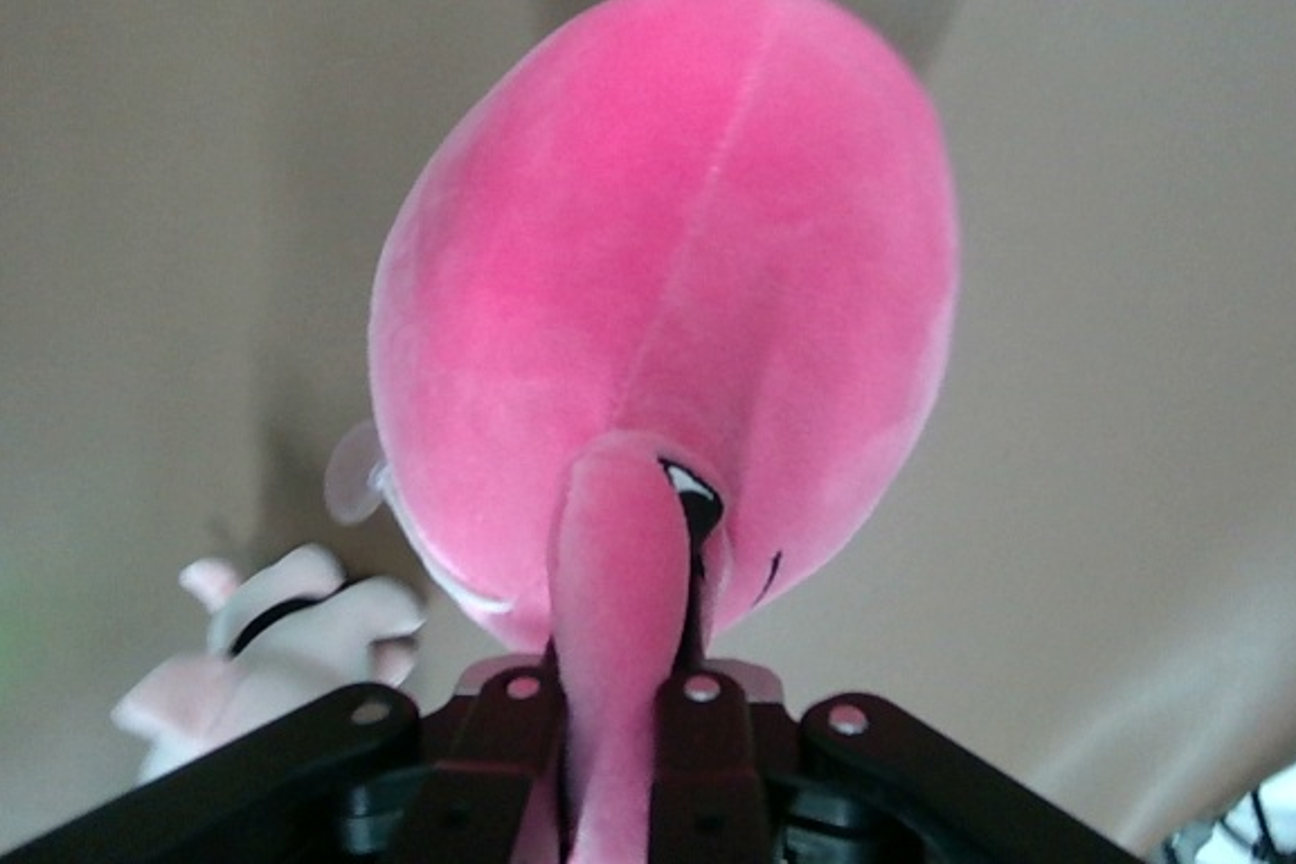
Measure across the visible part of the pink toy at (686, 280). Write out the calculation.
Physical size ≈ 17.1 cm
Opposite edges: (468, 612), (858, 20)
Apparent size = √((858 − 468)² + (612 − 20)²) = 709 px
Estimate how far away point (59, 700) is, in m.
0.659
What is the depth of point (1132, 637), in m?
0.461
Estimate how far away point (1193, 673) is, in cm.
46.4
